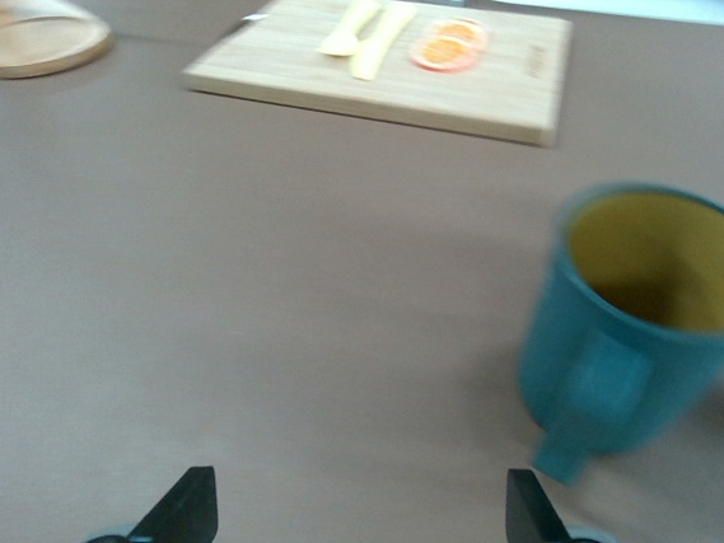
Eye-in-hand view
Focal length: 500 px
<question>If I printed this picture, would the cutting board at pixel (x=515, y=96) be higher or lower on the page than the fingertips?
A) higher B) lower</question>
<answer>A</answer>
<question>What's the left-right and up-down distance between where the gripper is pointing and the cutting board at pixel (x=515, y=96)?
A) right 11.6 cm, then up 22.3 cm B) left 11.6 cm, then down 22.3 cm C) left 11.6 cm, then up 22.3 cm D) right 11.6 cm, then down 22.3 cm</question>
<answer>A</answer>
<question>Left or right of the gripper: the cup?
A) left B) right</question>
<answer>B</answer>
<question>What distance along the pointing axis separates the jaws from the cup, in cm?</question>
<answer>0.5 cm</answer>
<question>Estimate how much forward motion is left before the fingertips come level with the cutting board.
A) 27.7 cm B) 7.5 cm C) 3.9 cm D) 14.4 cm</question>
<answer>A</answer>
